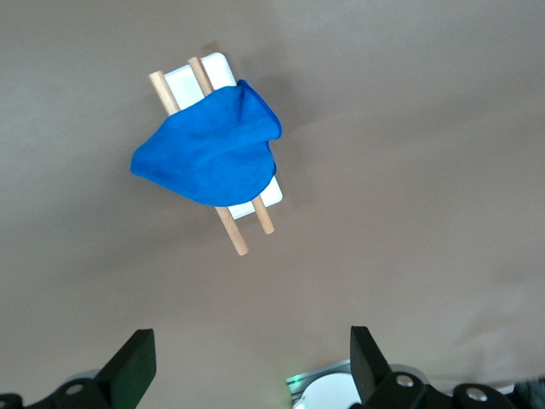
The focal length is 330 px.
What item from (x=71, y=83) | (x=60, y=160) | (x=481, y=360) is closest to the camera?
(x=71, y=83)

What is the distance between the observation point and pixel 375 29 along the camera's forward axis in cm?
46.4

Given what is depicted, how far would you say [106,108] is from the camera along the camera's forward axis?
470 mm

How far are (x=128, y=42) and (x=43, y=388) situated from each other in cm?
67.2

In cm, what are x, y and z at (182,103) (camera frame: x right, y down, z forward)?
(-13.3, -15.0, 47.2)

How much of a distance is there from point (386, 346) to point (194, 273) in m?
0.432

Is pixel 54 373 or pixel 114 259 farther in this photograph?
pixel 54 373

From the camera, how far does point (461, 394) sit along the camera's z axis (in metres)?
0.095

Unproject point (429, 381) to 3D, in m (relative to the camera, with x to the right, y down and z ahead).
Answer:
(0.354, 0.397, 0.750)

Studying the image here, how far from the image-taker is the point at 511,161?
56.2 centimetres

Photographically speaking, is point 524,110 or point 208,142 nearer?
point 208,142

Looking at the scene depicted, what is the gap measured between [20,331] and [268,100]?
606 mm

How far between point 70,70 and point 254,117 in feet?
0.897

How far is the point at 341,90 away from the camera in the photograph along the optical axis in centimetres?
49.2

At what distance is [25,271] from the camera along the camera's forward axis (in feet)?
1.812

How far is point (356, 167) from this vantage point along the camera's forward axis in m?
0.539

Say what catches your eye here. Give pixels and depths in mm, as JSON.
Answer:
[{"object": "rack", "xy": [200, 75], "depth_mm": 367}, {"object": "towel", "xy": [209, 153], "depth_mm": 357}]

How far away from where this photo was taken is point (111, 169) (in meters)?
0.503
